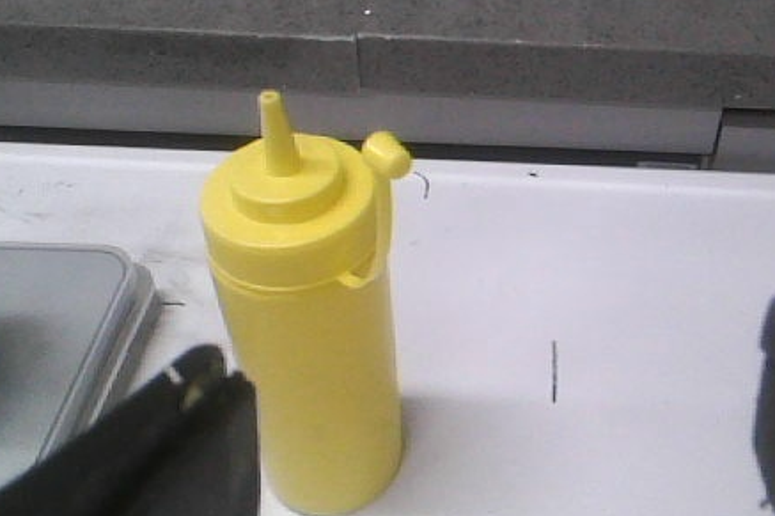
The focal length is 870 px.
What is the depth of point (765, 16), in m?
0.535
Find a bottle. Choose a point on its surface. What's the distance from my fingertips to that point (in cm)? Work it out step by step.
Where the fingertips would meet: at (504, 401), depth ~ 11.7 cm
Bottle: at (297, 208), depth ~ 28.1 cm
Ahead = object depth - fingertip depth = 28.1 - 11.7 = 16.4 cm
Right of the fingertips ~ -6.3 cm
Down from the fingertips ~ -1.7 cm
Distance = sqrt(ahead**2 + right**2 + down**2) = sqrt(16.4**2 + (-6.3)**2 + (-1.7)**2) = 17.7 cm
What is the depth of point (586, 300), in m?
0.477
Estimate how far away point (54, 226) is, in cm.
51.6
